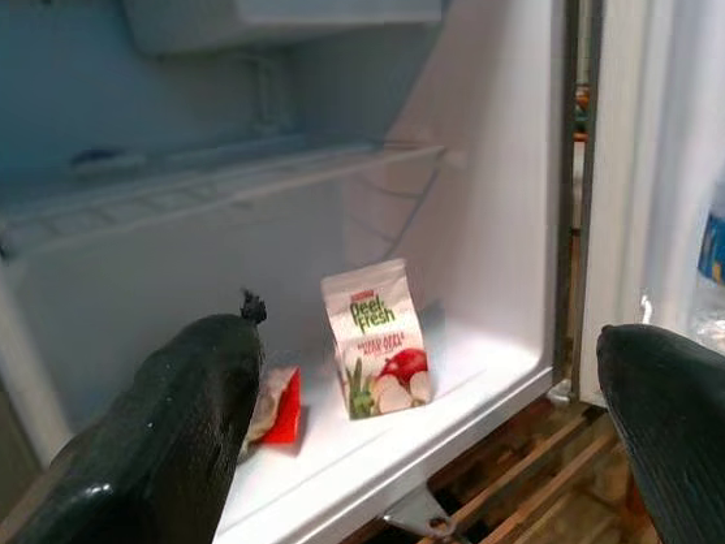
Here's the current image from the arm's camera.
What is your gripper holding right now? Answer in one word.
Nothing
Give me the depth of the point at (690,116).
about 314 mm
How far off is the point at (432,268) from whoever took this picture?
about 555 mm
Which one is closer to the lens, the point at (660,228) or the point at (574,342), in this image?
the point at (660,228)
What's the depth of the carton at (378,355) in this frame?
about 424 mm
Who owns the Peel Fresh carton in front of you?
Can't tell from the photo
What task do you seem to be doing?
Handling items in a fridge
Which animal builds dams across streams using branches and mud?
Beavers build dams out of branches and mud.
